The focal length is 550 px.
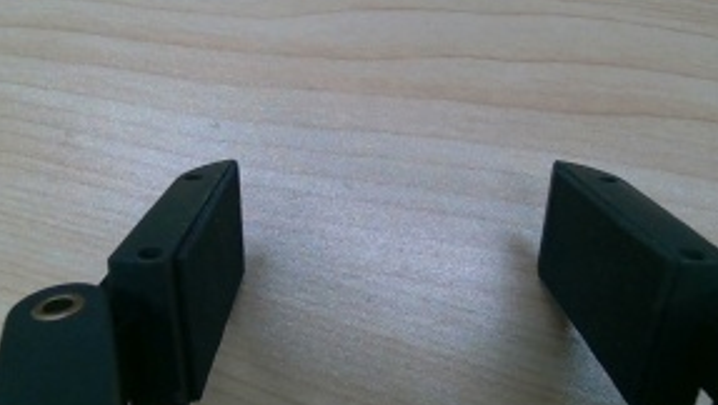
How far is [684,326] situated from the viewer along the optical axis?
0.07 m

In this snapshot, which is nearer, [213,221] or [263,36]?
[213,221]

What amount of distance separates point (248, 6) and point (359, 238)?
0.07 m

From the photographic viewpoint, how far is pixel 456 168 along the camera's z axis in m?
0.12

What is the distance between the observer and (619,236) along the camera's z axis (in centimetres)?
7.5

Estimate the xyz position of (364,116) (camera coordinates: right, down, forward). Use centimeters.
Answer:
(0.1, -2.1, 13.0)

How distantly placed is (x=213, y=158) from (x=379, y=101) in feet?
0.14

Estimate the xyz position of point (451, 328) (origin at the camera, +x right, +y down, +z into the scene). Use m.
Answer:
(0.018, 0.025, 0.108)

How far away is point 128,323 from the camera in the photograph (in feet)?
0.22

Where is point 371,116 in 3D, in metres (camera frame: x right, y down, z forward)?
(0.003, -0.021, 0.130)

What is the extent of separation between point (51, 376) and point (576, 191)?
0.07 metres

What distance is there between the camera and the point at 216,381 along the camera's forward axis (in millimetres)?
103

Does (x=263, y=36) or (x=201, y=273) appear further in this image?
(x=263, y=36)

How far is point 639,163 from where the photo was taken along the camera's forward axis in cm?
12.6

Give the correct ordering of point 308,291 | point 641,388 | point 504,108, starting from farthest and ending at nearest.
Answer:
point 504,108 → point 308,291 → point 641,388

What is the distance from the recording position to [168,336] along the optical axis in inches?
2.65

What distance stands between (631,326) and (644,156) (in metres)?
0.07

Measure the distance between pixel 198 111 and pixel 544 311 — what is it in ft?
0.29

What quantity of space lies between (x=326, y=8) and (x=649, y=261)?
10.7cm

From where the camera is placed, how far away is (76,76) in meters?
0.13

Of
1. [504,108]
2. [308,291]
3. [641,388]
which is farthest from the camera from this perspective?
[504,108]

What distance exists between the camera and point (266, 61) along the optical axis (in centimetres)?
13.7
